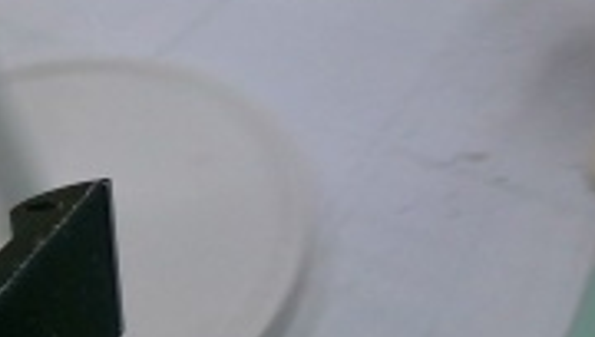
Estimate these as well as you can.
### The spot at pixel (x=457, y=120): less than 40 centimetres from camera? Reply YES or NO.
YES.

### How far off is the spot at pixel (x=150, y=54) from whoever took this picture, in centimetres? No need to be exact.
It's 37 centimetres away.

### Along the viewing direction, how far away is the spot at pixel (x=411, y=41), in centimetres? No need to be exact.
37 centimetres.

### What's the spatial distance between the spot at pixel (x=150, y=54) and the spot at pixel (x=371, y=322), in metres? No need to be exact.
Somewhere around 0.19 metres.

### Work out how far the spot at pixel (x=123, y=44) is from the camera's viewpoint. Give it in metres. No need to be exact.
About 0.37 metres from the camera.

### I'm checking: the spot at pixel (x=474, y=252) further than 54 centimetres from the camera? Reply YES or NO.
NO.

